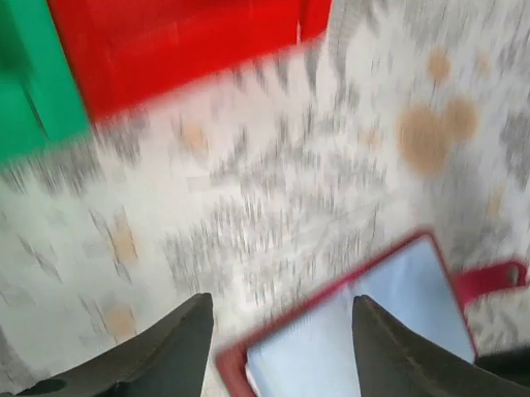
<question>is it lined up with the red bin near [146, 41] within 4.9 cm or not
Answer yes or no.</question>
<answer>No.</answer>
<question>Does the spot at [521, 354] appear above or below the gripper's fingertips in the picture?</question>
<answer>Below.</answer>
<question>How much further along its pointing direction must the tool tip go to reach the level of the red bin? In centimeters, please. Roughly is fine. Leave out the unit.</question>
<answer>8</answer>
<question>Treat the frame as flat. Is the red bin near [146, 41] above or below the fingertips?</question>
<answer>Above.</answer>
